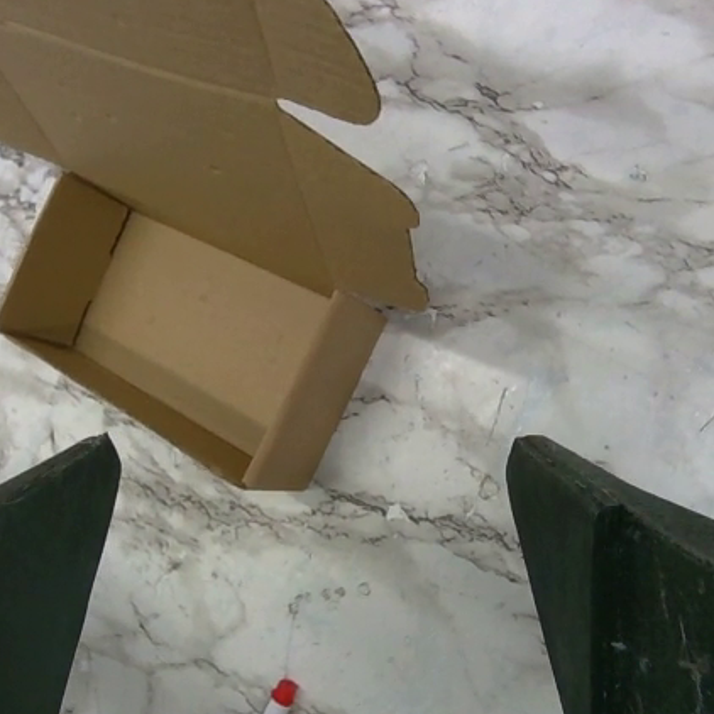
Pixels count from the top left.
Q1. how far in front of the tool tip is the box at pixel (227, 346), along the approach
Round it.
A1. 0.15 m.

Q2. The marker, left or right of the fingertips, and how much? Round it.
A2. Left by 0.02 m.

